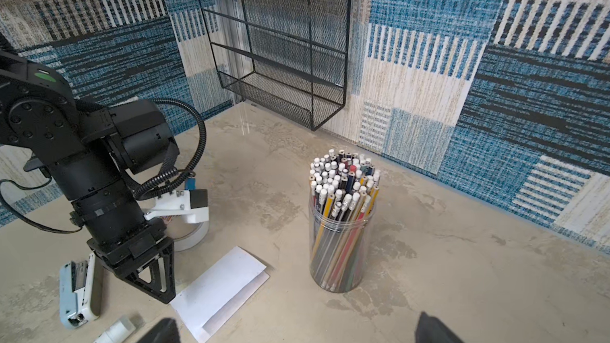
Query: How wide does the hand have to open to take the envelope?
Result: About 8.0 centimeters.
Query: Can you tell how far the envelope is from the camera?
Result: About 40.7 centimeters.
